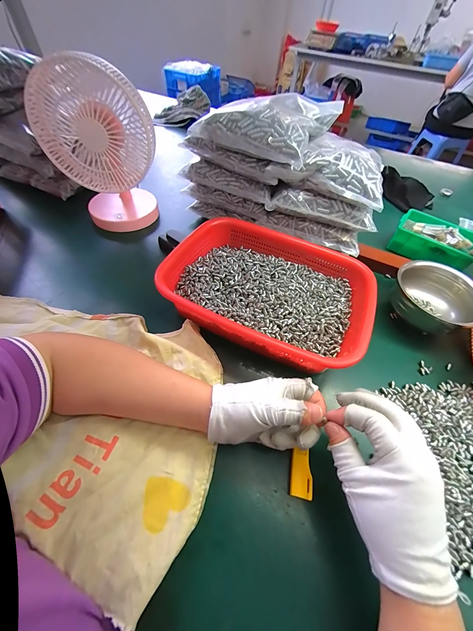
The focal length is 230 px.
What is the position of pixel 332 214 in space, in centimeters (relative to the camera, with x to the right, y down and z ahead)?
(15.7, -16.6, 38.6)

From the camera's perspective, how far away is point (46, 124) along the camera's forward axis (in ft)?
1.157

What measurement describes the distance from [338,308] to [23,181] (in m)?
0.704

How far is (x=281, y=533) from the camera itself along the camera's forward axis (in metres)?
0.226

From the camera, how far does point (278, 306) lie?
13.04 inches

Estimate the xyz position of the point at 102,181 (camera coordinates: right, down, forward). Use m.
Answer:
(-0.257, -0.256, 0.451)

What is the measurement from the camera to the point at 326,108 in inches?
15.70

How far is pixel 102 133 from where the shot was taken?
1.252 ft

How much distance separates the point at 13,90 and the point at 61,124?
221mm

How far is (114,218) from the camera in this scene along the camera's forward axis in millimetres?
460

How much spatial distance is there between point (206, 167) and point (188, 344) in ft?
1.050

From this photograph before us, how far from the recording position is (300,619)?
191 millimetres

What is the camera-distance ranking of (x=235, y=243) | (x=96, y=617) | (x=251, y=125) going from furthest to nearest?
(x=235, y=243) > (x=251, y=125) > (x=96, y=617)

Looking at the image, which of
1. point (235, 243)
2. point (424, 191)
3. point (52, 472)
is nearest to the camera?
point (52, 472)

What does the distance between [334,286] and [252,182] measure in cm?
22.8

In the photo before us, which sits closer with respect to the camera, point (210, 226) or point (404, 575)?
point (404, 575)

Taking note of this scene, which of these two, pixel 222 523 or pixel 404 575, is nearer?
pixel 404 575

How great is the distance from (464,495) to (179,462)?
29.8 cm

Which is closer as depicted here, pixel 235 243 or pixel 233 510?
pixel 233 510

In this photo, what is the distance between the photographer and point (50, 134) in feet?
1.192

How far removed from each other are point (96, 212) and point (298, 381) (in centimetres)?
49.2

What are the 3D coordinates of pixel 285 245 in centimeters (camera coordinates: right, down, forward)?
(8.4, -11.9, 40.1)

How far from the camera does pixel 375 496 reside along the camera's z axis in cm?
17.7
